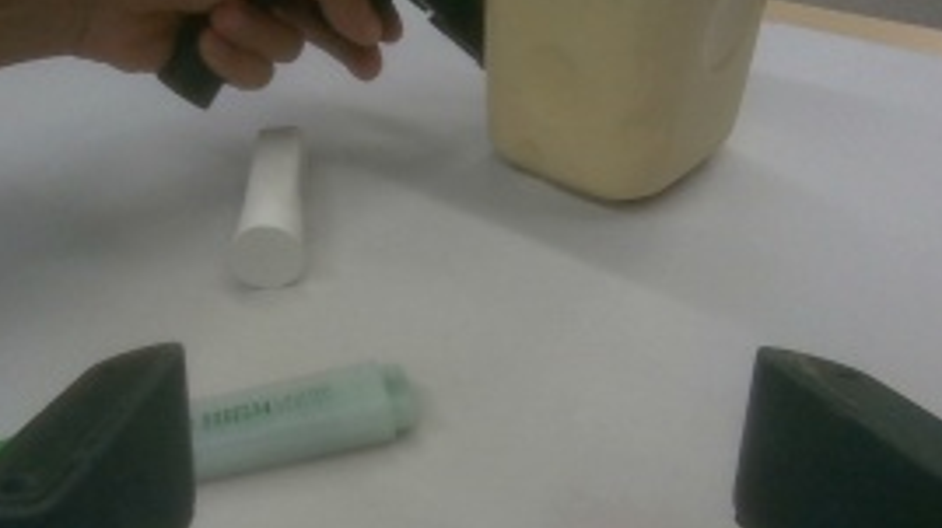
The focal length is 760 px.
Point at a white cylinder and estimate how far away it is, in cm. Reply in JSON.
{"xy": [267, 232], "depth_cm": 26.3}
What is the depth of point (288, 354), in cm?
24.9
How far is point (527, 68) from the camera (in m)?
0.285
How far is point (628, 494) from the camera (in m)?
0.199
